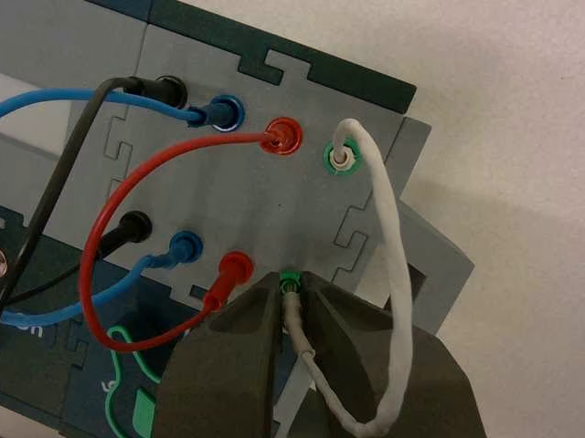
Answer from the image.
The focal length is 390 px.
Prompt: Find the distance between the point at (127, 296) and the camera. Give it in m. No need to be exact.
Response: 0.17

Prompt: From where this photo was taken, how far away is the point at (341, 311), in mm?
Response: 101

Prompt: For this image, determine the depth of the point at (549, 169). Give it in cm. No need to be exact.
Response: 22

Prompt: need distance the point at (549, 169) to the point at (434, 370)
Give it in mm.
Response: 195

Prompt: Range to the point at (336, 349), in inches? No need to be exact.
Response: 4

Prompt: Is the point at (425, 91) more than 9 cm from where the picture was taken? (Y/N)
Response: Y

